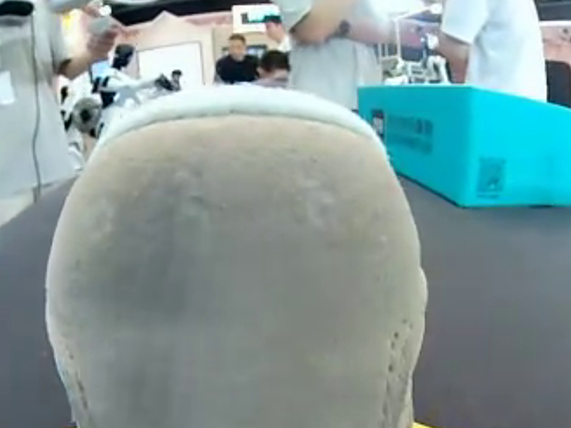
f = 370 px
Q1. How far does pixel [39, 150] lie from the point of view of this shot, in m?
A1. approximately 0.88 metres

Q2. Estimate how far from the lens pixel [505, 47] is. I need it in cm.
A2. approximately 94 centimetres

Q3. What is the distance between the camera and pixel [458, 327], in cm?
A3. approximately 18 centimetres

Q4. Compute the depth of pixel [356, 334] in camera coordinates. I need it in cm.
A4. approximately 6 centimetres

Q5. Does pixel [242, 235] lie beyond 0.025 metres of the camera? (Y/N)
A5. Y

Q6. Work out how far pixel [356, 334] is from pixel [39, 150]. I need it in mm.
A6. approximately 1113 millimetres

